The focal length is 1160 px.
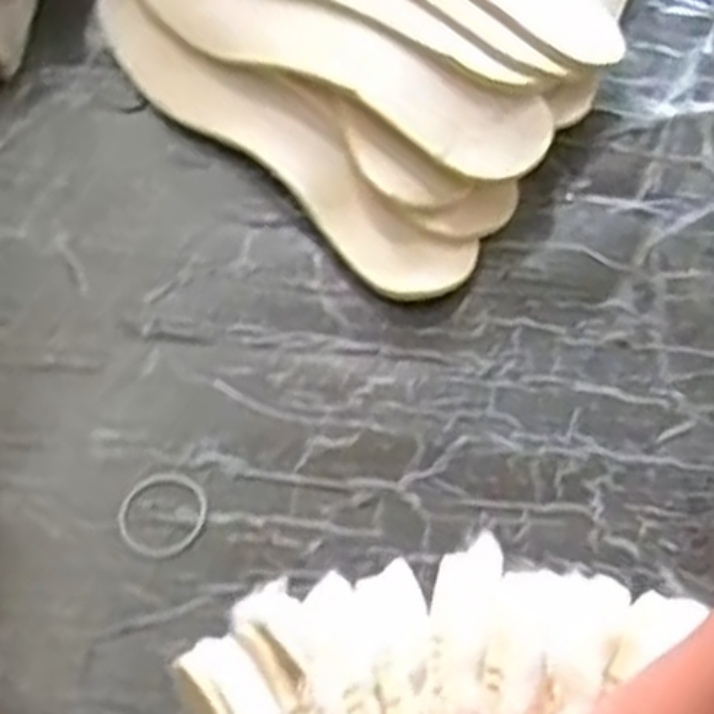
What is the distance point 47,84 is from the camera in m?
0.673

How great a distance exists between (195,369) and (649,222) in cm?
25.1

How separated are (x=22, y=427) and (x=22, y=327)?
5.6 cm

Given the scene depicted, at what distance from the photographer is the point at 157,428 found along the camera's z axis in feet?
1.914

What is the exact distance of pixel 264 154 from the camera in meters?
0.636

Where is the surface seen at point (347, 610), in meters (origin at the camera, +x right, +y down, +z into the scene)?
(-0.004, 0.100, 0.452)

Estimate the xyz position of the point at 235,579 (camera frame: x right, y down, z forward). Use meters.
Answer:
(-0.057, 0.106, 0.545)

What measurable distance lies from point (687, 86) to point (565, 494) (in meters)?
0.254

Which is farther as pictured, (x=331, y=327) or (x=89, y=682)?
(x=331, y=327)

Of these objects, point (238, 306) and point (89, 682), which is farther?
point (238, 306)

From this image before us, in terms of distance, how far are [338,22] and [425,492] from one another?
0.264 m

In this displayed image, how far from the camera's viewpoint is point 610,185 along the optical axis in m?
0.628

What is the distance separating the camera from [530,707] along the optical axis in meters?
0.414

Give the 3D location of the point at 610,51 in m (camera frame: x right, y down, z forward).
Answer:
(0.137, -0.164, 0.631)

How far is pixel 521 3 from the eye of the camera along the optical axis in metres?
0.631

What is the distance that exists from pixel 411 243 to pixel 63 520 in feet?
0.740

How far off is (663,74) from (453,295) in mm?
186

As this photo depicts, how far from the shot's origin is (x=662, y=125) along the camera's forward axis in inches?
25.37

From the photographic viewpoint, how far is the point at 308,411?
1.915 ft

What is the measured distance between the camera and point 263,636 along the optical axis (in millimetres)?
438
